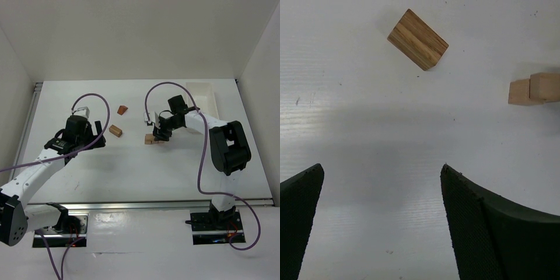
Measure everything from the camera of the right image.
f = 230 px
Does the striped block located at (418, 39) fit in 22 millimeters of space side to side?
No.
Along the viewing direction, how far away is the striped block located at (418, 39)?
Somewhere near 24.5 centimeters.
